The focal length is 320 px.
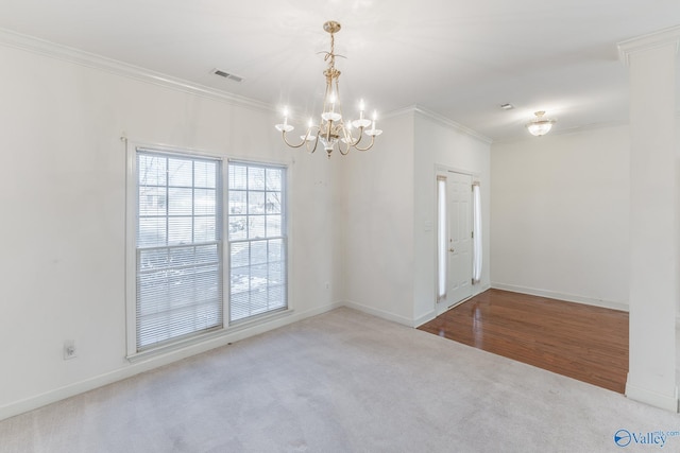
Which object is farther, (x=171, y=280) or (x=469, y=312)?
(x=469, y=312)

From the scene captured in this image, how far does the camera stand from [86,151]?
2.74 metres

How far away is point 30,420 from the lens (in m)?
2.35

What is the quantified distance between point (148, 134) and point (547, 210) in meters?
6.06

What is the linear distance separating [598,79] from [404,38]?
2294mm

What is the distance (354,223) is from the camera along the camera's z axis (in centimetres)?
488

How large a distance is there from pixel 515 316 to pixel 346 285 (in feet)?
8.26

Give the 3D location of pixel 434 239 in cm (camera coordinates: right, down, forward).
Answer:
(135, 18, 455)

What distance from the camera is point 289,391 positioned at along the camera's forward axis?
271 cm

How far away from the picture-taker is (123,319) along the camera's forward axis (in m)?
2.95

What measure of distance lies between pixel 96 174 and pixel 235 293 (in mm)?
1831

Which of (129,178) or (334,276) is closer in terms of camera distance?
(129,178)

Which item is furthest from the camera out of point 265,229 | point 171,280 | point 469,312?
point 469,312

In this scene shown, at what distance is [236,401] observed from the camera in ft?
8.46

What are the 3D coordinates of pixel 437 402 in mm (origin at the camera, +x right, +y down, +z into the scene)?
(783, 1421, 2545)

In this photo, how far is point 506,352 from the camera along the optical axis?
3.45 m

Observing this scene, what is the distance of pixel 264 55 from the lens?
2746 mm

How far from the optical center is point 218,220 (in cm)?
359

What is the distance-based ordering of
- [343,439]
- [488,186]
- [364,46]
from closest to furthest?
[343,439]
[364,46]
[488,186]

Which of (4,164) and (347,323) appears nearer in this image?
(4,164)

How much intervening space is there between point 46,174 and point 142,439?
2.18 meters

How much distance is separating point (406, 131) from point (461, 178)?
1558 millimetres

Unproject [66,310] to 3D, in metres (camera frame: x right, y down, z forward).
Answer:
(-2.30, 0.71, 2.66)
